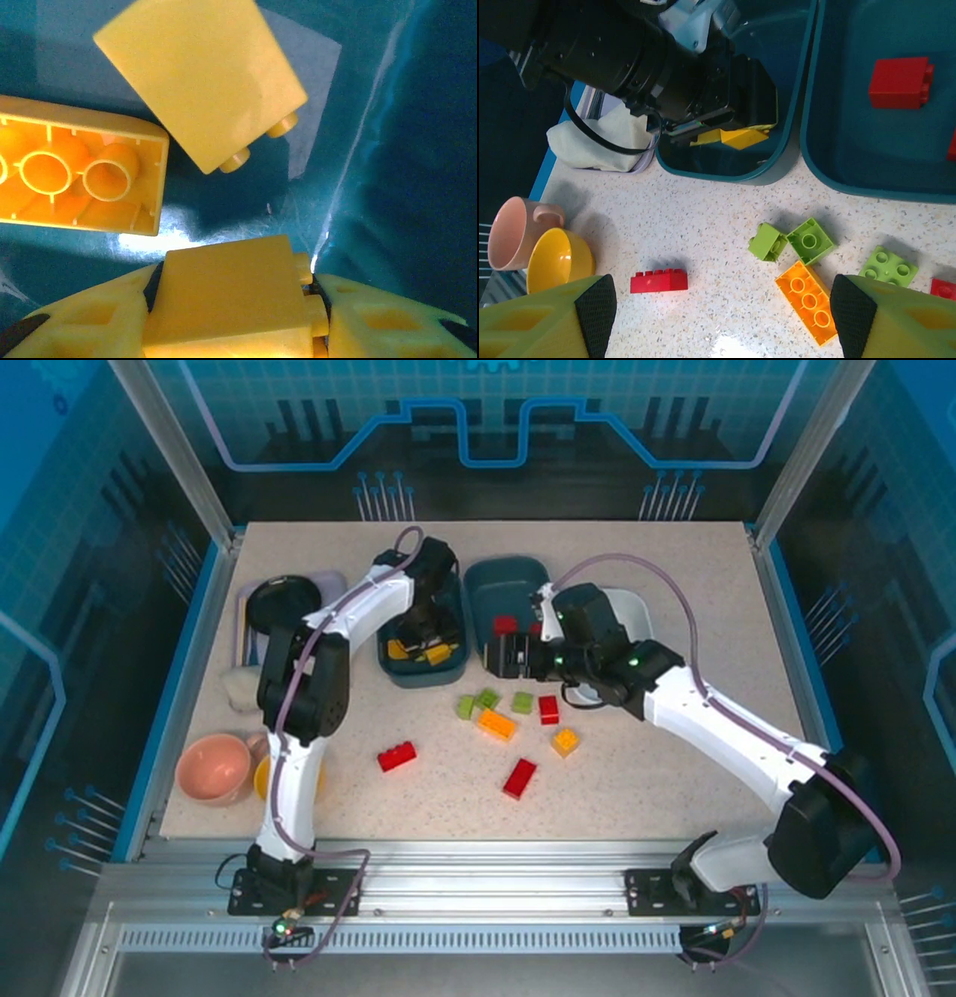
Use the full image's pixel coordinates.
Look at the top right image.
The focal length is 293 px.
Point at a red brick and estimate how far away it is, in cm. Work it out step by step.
Position in the image: (900, 82)
Edges: (901, 58), (901, 108)
Size in pixels = 108 - 58 = 50 px
Physical size ~ 4.2 cm
Depth = focal length * physical size / size in pixels = 293 * 4.2 / 50 = 24.6 cm
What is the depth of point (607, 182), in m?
0.476
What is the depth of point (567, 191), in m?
0.537
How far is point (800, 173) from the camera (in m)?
0.303
